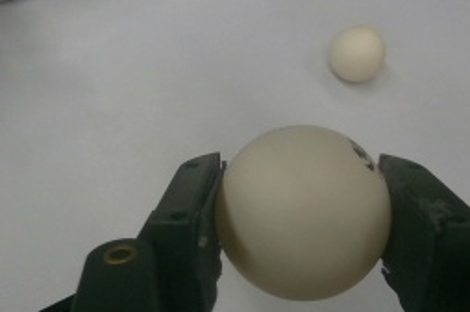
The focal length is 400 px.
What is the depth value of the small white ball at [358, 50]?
27.6 centimetres.

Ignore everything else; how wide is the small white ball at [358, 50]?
4.0 centimetres.

